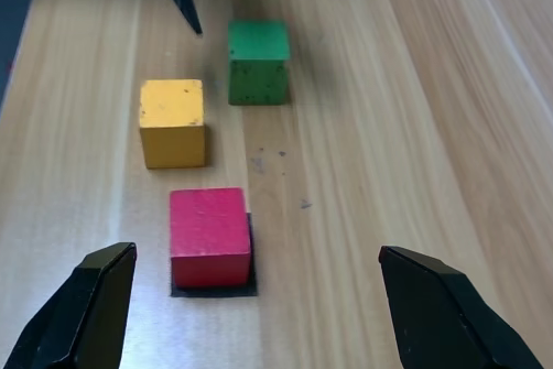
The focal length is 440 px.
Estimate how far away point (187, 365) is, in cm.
22.4
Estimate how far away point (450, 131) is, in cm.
30.6
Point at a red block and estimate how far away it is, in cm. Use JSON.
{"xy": [209, 235], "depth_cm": 21.9}
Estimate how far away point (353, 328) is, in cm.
23.3
